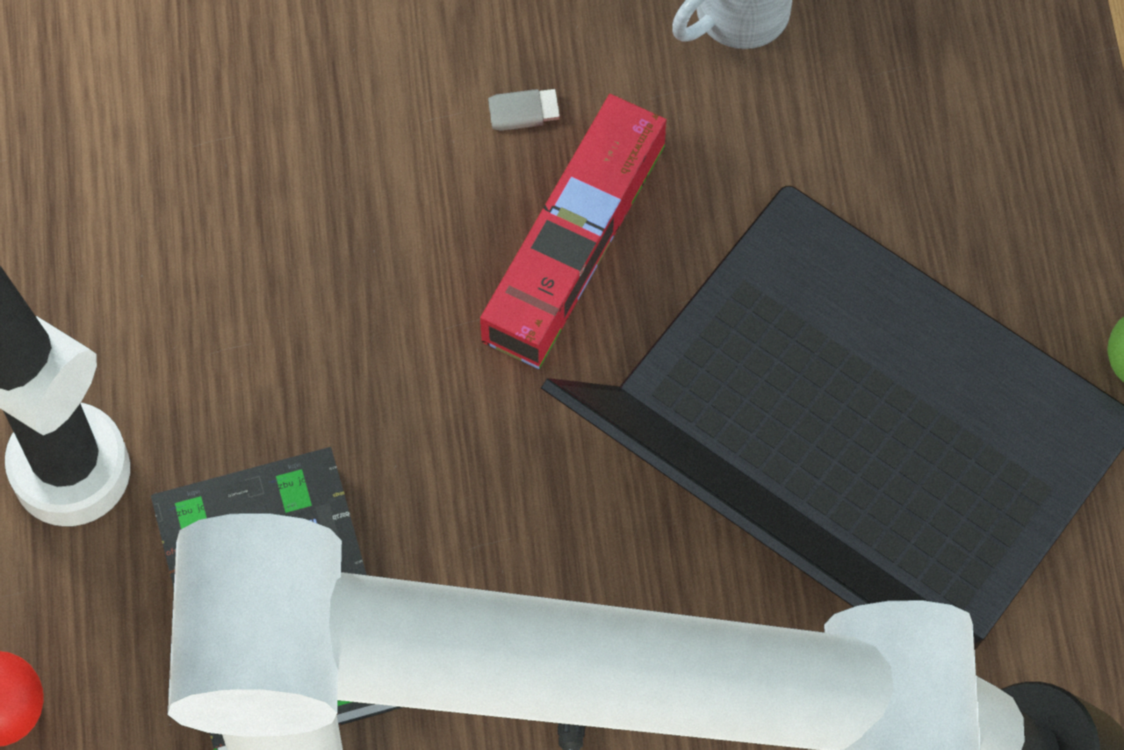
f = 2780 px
What distance separates the box at (572, 231) from the camera? Spell it out.
one hundred ninety-seven centimetres

The point at (947, 652) further away than the plug at (522, 109)?
no

The point at (927, 596): how much farther than the point at (533, 665)? Spell it out.
seventy-one centimetres

how far is it the laptop at (862, 419) to the box at (572, 231)
Spell it out.
twenty-four centimetres

Compute the depth of the laptop at (862, 419) in camera coordinates. Spell it out.
one hundred ninety-five centimetres

From the camera, how far is the point at (272, 507)? Spell it out.
one hundred ninety-one centimetres

